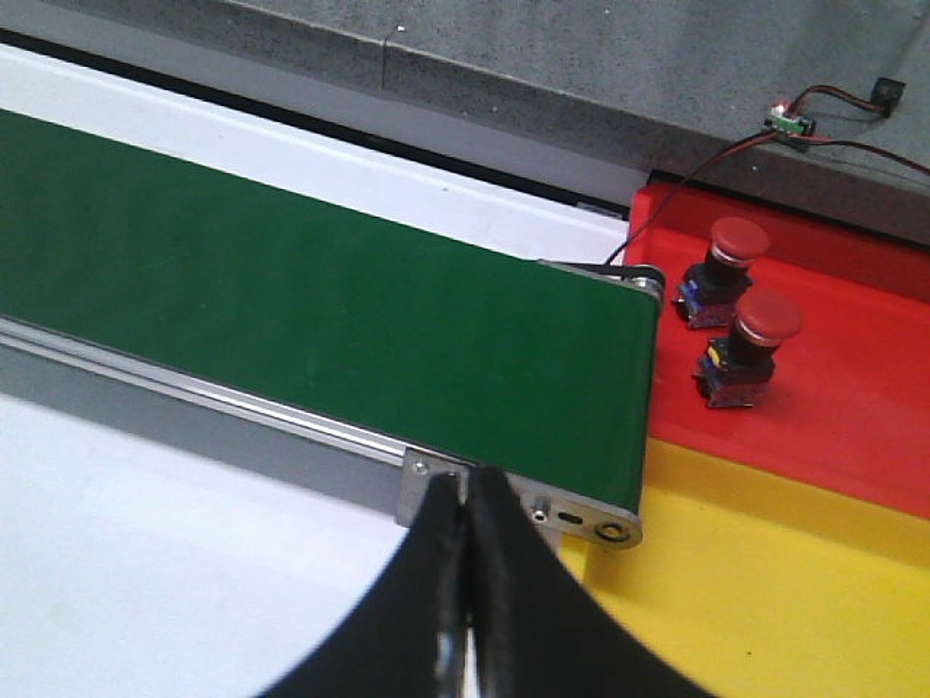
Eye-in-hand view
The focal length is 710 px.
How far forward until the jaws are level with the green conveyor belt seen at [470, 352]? About 24.9 centimetres along the axis.
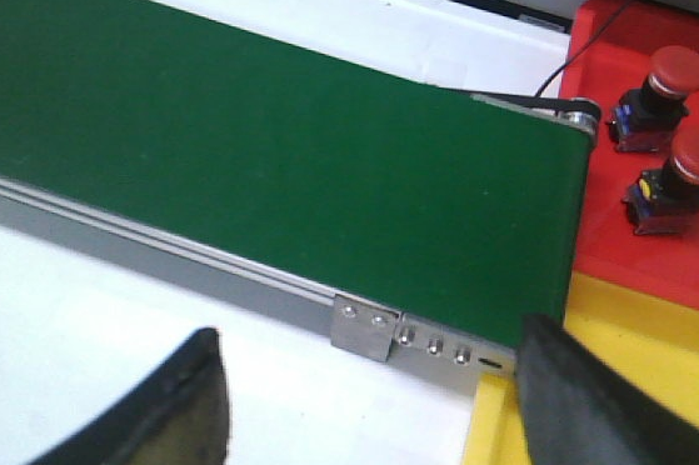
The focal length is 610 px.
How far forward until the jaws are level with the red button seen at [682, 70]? About 29.4 centimetres along the axis.
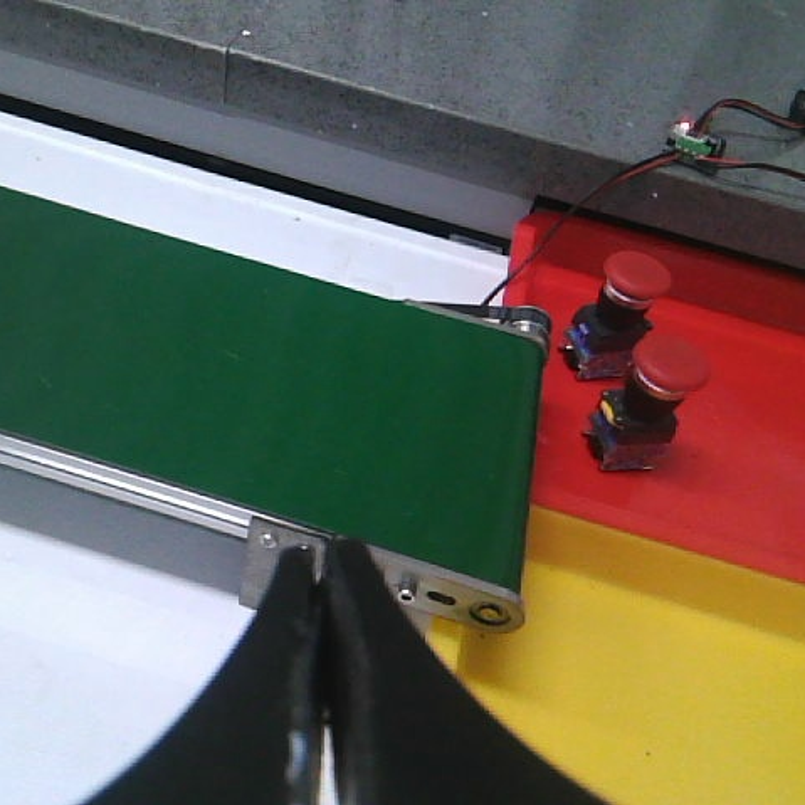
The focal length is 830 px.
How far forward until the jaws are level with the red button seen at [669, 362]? About 29.7 centimetres along the axis.
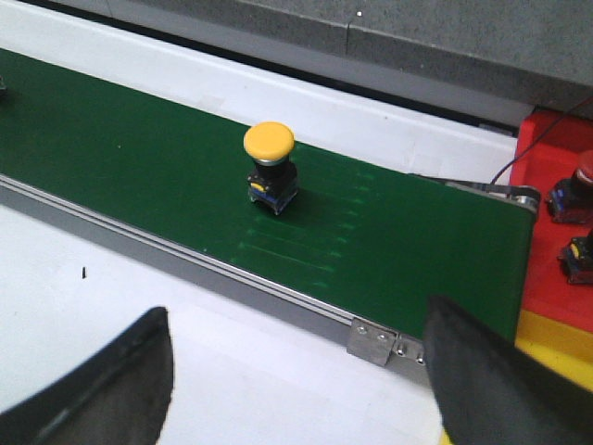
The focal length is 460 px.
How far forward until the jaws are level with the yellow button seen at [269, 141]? About 22.7 centimetres along the axis.
